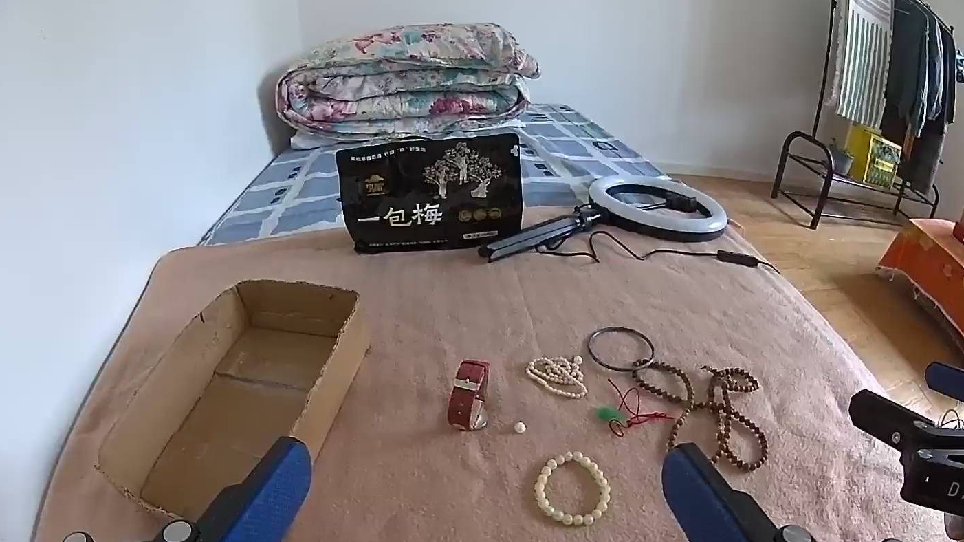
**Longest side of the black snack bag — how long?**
23.6 centimetres

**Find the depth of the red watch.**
31.5 centimetres

